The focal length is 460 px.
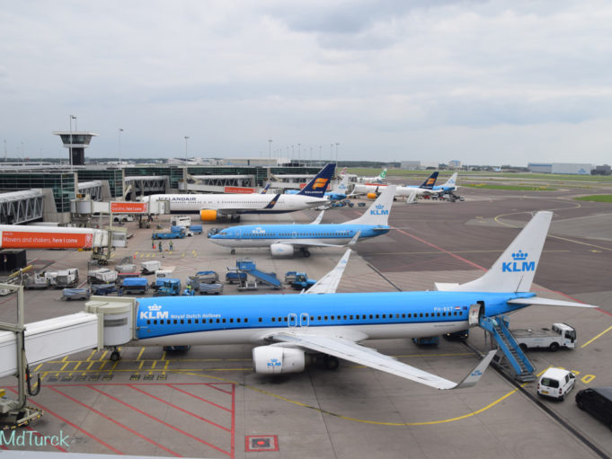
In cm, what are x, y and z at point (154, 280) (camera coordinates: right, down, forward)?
(-1444, 489, 4449)

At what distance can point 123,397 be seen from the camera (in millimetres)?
22269

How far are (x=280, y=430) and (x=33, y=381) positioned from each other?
14.1 m

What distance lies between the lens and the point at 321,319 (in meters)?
25.8

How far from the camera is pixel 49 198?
220 ft

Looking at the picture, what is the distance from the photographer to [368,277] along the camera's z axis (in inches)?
1839

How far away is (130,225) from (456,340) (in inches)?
2550

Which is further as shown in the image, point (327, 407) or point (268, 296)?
point (268, 296)

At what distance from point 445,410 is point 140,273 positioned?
3400cm

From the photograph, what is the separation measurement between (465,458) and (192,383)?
13.5 metres

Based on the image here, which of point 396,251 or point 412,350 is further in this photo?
point 396,251

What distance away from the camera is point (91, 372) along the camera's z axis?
2508 cm

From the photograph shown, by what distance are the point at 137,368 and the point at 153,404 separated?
449 cm

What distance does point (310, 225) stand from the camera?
56.6m

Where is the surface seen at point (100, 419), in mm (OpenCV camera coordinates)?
(-8893, 8205, 20257)

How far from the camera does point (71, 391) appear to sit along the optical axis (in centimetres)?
2280

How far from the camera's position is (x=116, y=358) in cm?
2650

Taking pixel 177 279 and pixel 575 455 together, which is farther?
pixel 177 279

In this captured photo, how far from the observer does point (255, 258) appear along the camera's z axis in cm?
5577

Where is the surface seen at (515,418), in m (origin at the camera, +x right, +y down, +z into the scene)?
(9.40, 8.48, 20.61)

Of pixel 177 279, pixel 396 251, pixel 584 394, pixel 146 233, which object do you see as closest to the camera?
pixel 584 394

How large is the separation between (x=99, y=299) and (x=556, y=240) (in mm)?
64469

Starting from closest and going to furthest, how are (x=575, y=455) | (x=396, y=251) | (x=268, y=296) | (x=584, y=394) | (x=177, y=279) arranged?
(x=575, y=455), (x=584, y=394), (x=268, y=296), (x=177, y=279), (x=396, y=251)
